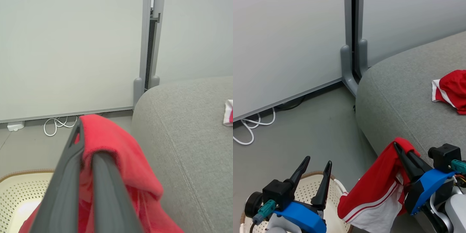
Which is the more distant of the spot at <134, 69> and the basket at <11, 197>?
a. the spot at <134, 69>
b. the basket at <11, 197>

a

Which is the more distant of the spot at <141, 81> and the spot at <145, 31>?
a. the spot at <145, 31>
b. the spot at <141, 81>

b

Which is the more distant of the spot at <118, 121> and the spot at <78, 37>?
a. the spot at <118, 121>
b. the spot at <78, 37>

a

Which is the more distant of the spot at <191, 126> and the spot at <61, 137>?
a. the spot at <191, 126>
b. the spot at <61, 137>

b

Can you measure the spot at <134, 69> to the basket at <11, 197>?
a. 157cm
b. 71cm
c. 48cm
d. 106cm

b

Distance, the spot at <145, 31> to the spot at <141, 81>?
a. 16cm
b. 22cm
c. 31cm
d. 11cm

b

